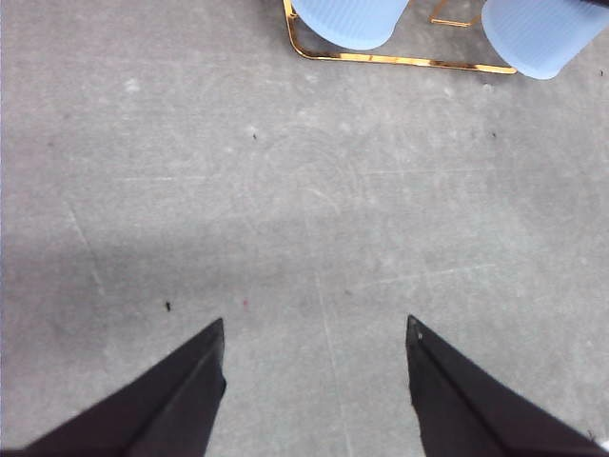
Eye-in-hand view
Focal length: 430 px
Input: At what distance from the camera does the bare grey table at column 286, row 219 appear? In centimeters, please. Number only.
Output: 28.6
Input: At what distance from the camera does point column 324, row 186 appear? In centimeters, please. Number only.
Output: 30.4
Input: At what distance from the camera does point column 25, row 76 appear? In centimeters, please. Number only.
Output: 24.9
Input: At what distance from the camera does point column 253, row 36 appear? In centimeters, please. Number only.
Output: 31.6
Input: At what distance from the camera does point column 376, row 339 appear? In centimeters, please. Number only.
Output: 28.7
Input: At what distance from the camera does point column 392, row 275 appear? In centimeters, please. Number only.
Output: 30.5
